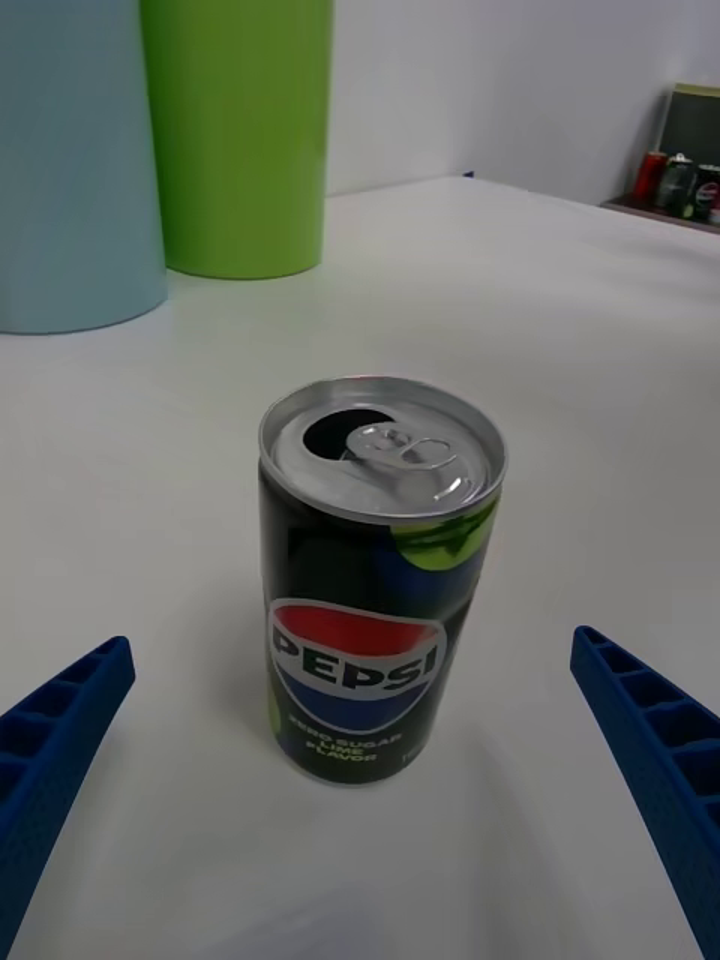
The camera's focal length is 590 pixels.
Let me know whether the can exceeds 3 inches in width.
Nope.
Work out how far the can is from the camera's viewpoint. Round it.
5 inches.
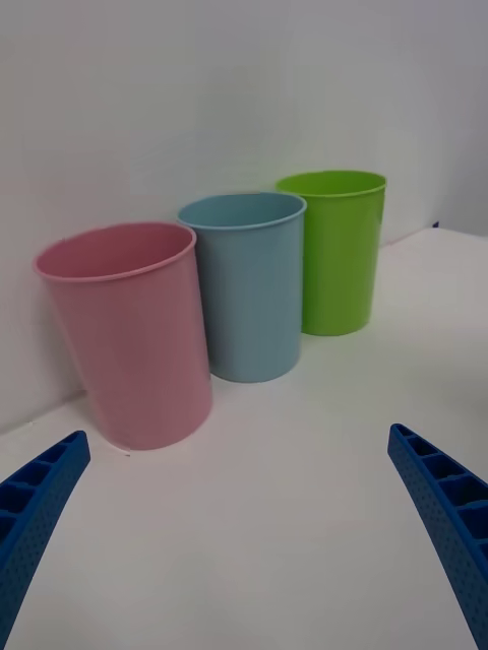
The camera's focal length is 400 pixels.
Let me know whether the pink bin exceeds 10 inches in width.
Nope.
Work out how far the pink bin is from the camera's viewpoint. Round it.
15 inches.
